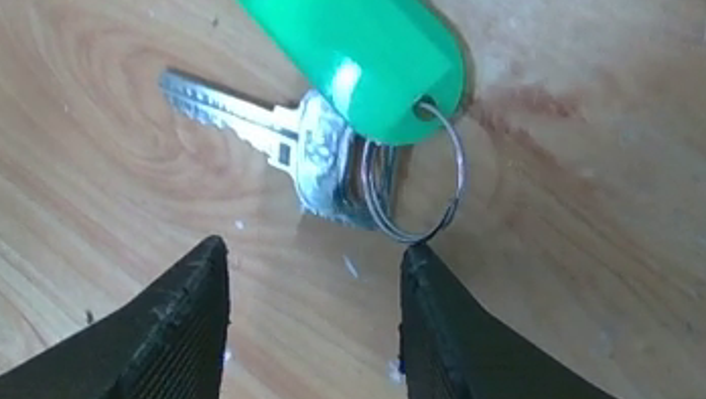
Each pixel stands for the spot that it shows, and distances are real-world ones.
Query: What distance is there between point (x=676, y=116) and point (x=558, y=98)?
Result: About 1.7 cm
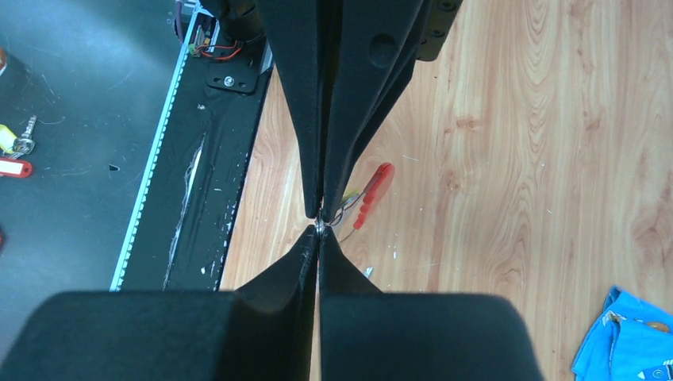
Query: What distance is there between point (x=50, y=251) and point (x=298, y=57)?
Result: About 49.4 cm
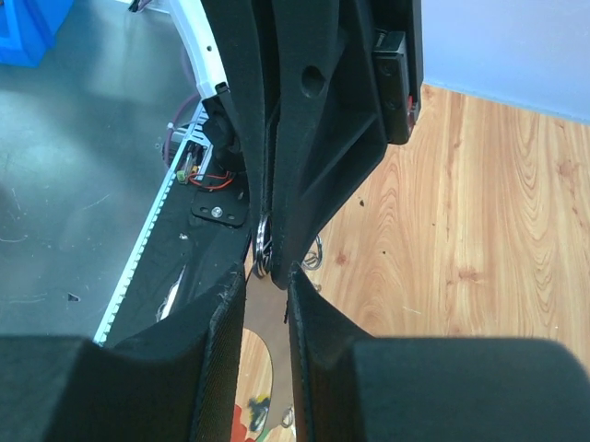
Query: What distance is there between point (x=211, y=363) and point (x=472, y=179)?
Result: About 58.9 cm
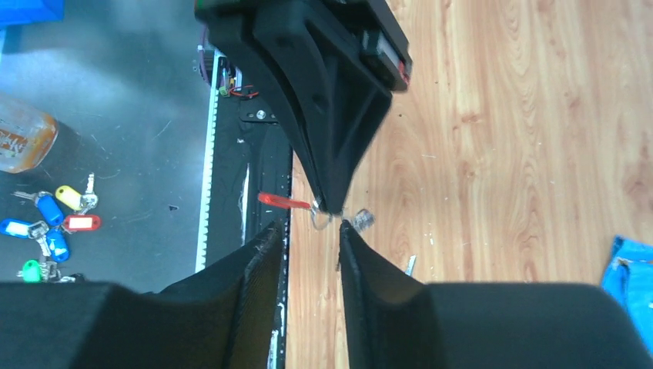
Query: What distance is there between point (x=493, y=94) and point (x=55, y=277)?
Result: About 71.9 cm
